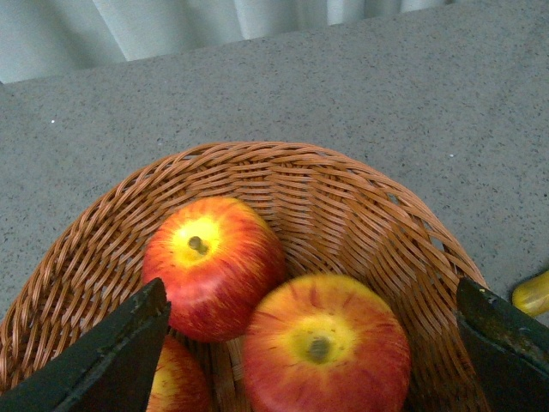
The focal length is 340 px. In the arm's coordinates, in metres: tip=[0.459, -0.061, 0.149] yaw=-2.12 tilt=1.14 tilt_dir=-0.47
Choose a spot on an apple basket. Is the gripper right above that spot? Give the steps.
Apple basket: pixel (340, 216)
Where the gripper would land: (311, 322)
Gap right in the picture ≈ 0.018 m
Gap up in the picture ≈ 0.073 m
Picture right, in the arm's axes = (cos(yaw), sin(yaw)) = (cos(-2.12), sin(-2.12)) = (-0.522, -0.853)
Picture up, in the arm's axes = (-sin(yaw), cos(yaw)) = (0.853, -0.522)
Move = gap right × picture right + gap up × picture up = 0.018 × (-0.522, -0.853) + 0.073 × (0.853, -0.522) = (0.053, -0.053) m
Target = tip + move = (0.459, -0.061) + (0.053, -0.053) = (0.512, -0.114) m
Length of the move = √(0.053² + (-0.053)²) = 0.075 m
Lined up (within 0.02 m)? 0.075 ≥ 0.02, so no
